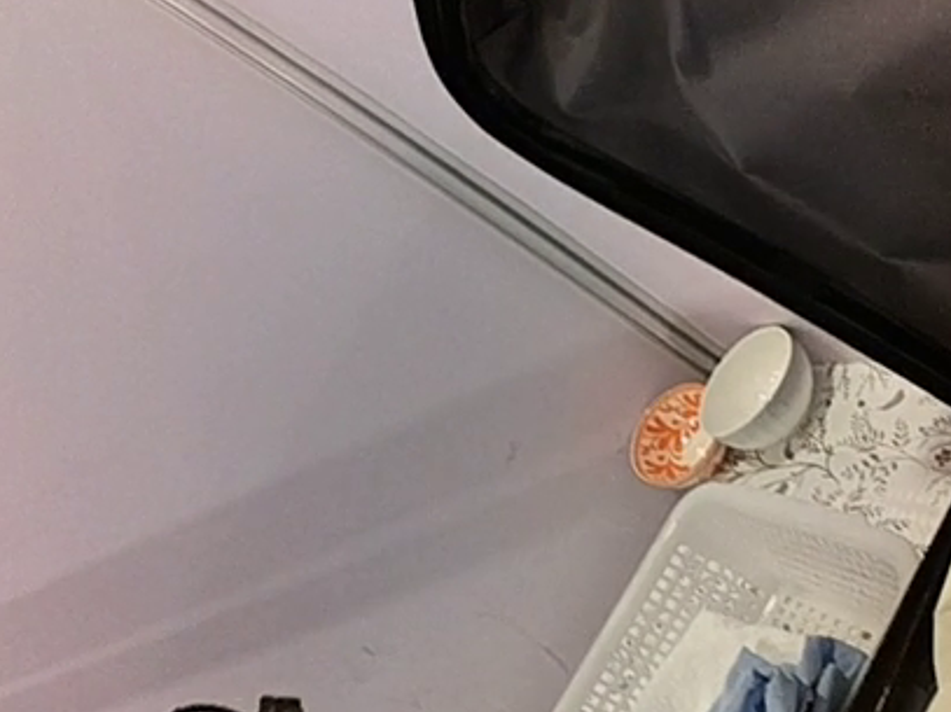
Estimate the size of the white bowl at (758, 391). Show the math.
Physical size ~ 10.8 cm
Edges: (725, 444), (794, 341)
Size in the image = sqrt((794 - 725)**2 + (444 - 341)**2) = 124 px
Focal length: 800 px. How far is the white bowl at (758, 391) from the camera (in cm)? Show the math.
Distance from the camera = focal length * physical size / size in the image = 800 * 10.8 / 124 = 69.7 cm
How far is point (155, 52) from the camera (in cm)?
65.6
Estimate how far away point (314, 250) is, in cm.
72.1
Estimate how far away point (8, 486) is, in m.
0.61
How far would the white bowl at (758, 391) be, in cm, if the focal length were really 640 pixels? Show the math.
Distance from the camera = focal length * physical size / size in the image = 640 * 10.8 / 124 = 55.7 cm
